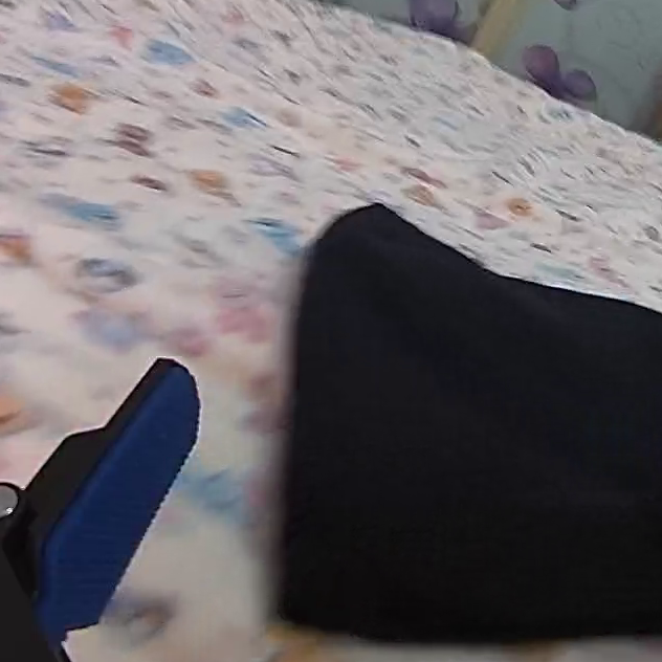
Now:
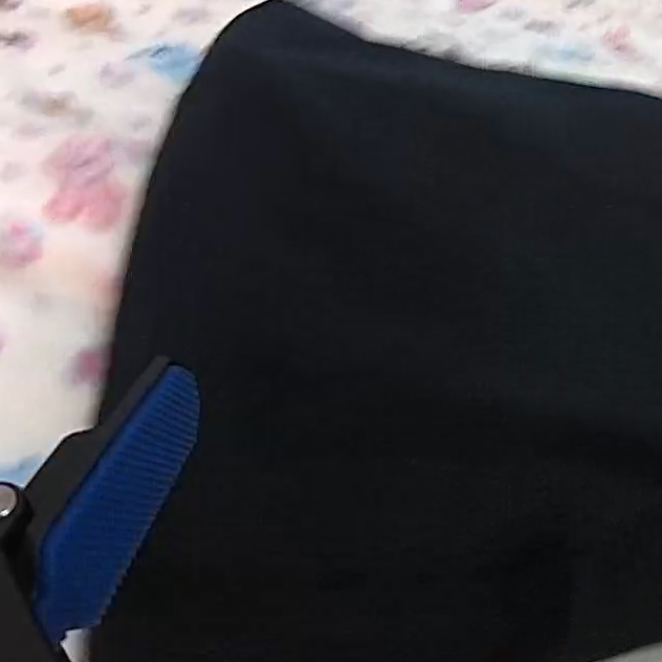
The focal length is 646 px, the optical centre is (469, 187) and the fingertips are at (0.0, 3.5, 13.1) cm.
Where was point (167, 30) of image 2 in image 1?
[269, 206]
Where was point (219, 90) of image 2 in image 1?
[340, 262]
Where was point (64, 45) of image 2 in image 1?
[195, 200]
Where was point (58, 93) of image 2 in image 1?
[201, 239]
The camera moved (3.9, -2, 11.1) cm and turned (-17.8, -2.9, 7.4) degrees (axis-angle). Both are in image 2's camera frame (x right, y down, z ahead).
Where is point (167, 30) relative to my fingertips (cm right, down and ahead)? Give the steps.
Match in image 1: (269, 206)
Lens distortion: too large to triangulate
Depth ≈ 30.3 cm
Right of the camera ≈ -15.7 cm
Down from the camera ≈ -8.1 cm
From the fingertips = (right, down, depth) - fingertips = (-15.7, -8.1, 30.3) - (0.0, 3.5, 13.1) = (-15.7, -11.6, 17.2) cm
Between the fingers? no
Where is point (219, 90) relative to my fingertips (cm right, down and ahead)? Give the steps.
Match in image 1: (340, 262)
Lens distortion: too large to triangulate
Depth ≈ 21.8 cm
Right of the camera ≈ -9.0 cm
Down from the camera ≈ -3.5 cm
From the fingertips = (right, down, depth) - fingertips = (-9.0, -3.5, 21.8) - (0.0, 3.5, 13.1) = (-9.0, -7.0, 8.7) cm
Between the fingers? no
